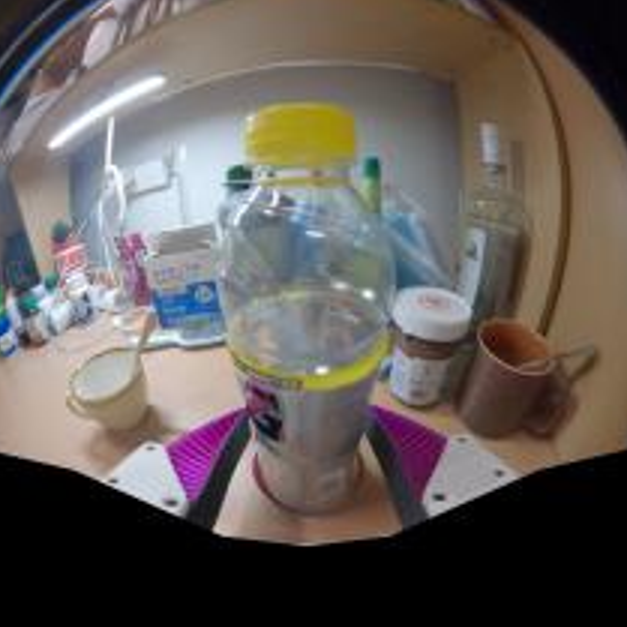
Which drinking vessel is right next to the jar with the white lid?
The brown mug

quick check: the point at <391, 382> or the spot @ <184, 283> closer to cam?
The point at <391, 382>

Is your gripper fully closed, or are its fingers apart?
Fingers apart, around a bottle

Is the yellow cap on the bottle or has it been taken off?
It is on the bottle

Check: the point at <181, 208> nearer than 92 centimeters to camera?
Yes

